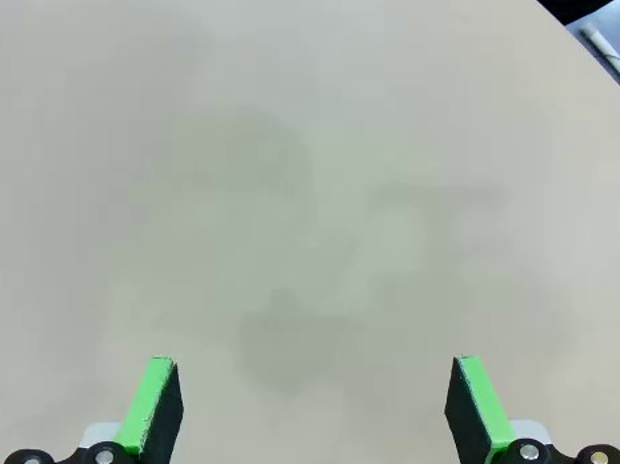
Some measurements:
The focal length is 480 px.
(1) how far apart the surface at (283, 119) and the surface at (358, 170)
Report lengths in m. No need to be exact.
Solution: About 0.05 m
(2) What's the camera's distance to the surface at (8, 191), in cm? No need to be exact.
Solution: About 24 cm
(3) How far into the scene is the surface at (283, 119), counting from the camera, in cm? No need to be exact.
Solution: About 27 cm
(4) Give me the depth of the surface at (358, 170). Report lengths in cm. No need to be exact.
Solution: About 28 cm
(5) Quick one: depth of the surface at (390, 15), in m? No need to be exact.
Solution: About 0.30 m
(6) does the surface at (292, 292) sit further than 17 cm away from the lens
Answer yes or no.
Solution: Yes
